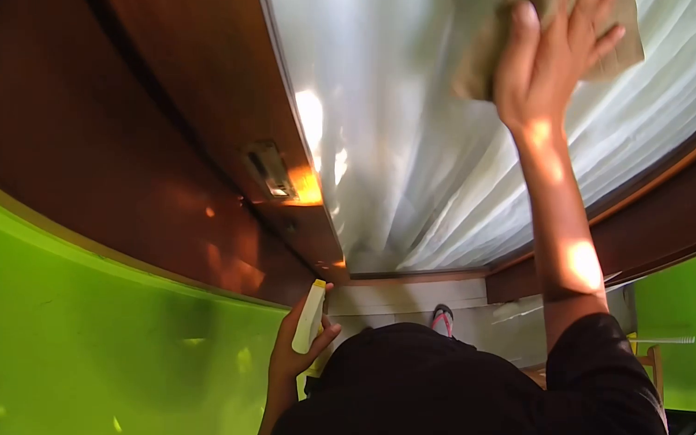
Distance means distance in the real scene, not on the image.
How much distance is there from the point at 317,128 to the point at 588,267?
373 mm

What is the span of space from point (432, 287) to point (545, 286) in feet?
3.71

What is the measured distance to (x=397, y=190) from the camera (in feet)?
2.07

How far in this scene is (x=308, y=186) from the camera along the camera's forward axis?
0.39 meters

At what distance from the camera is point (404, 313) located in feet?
4.33

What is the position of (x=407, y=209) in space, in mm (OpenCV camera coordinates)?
(203, -29, 969)

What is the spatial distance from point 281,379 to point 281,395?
0.087 feet

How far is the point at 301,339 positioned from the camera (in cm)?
33.0

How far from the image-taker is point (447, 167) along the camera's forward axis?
52.2 centimetres

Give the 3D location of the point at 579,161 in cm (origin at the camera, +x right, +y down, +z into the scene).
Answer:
(36.7, -9.5, 34.3)

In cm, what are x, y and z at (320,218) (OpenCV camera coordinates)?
(-4.7, 0.2, 50.2)

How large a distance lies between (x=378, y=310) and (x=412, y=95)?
115.1cm

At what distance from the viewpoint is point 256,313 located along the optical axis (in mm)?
761

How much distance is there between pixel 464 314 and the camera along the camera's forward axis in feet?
4.11

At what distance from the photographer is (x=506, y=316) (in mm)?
1146

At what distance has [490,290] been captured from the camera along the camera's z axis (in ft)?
4.20
